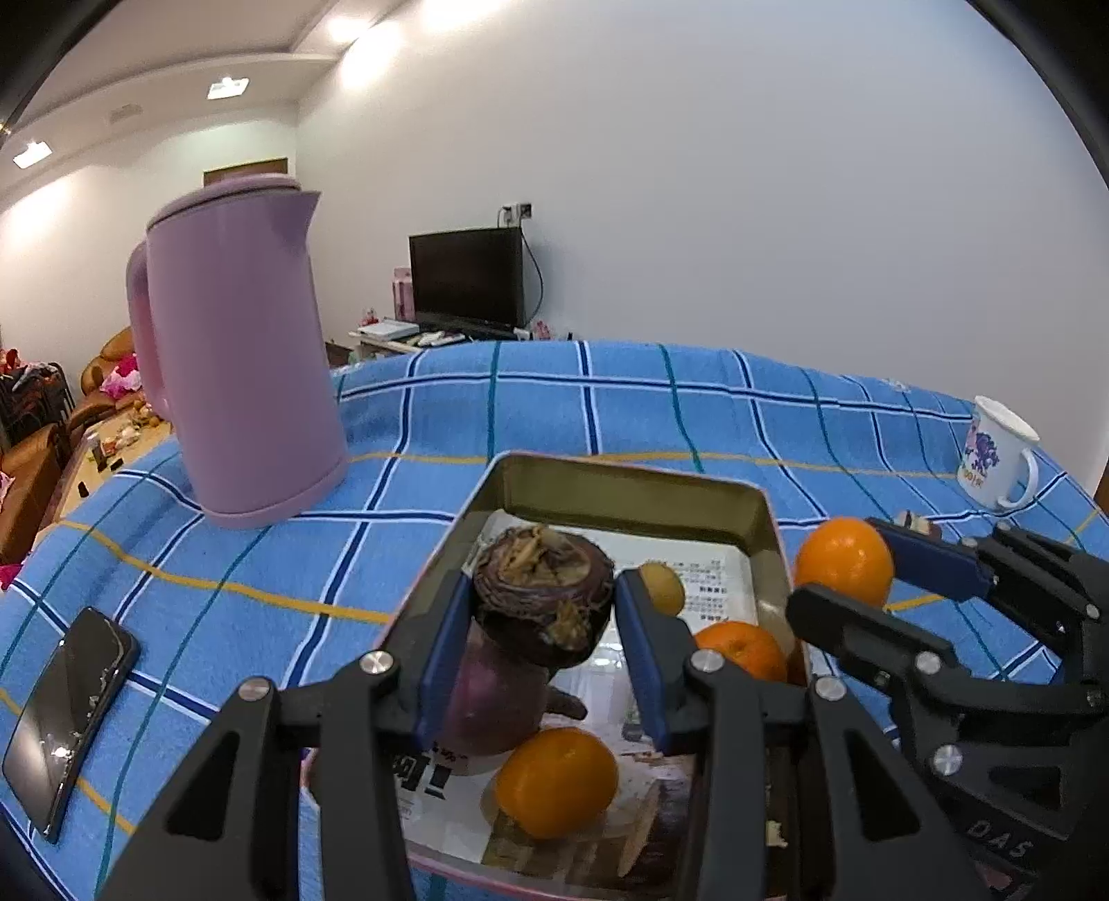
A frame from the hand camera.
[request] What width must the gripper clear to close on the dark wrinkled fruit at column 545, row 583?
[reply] About 3.9 centimeters.
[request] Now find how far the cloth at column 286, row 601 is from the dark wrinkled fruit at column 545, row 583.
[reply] About 16.2 centimeters.
